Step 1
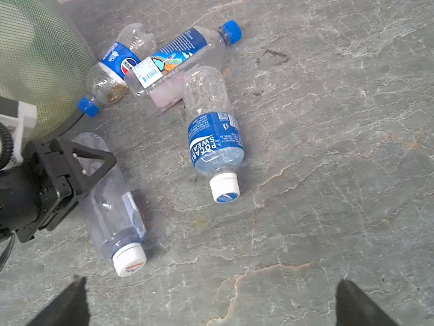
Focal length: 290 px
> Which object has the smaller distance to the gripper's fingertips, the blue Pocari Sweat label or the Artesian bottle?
blue Pocari Sweat label
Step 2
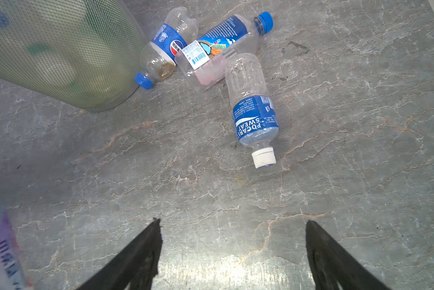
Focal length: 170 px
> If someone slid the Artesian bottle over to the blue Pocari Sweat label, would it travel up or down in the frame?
down
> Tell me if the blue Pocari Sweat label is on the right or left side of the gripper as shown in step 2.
right
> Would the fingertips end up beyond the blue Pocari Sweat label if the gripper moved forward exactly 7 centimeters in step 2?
No.
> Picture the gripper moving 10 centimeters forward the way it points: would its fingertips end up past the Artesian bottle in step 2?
No.
